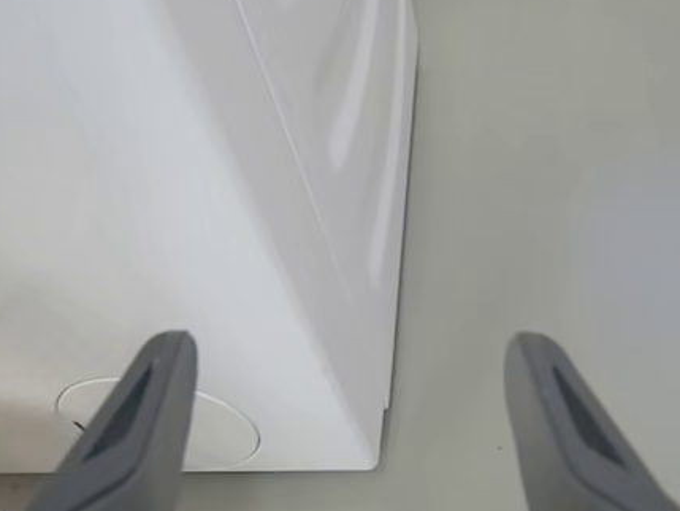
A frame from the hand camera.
Looking at the point at column 59, row 341 and the washing machine located at column 26, row 54, the camera sits closer to the washing machine located at column 26, row 54.
The camera sees the point at column 68, row 69 at a depth of 23 cm.
Between the point at column 216, row 57 and the washing machine located at column 26, row 54, the distance is 6 cm.
Comparing how far the point at column 65, row 507 and the point at column 319, row 243 are from the camera, the nearer is the point at column 65, row 507.
The photo places the point at column 276, row 222 at a depth of 29 cm.
The estimated distance from the point at column 276, row 222 to the point at column 65, row 507 is 22 cm.
The distance from the camera to the point at column 216, row 57 is 24 cm.
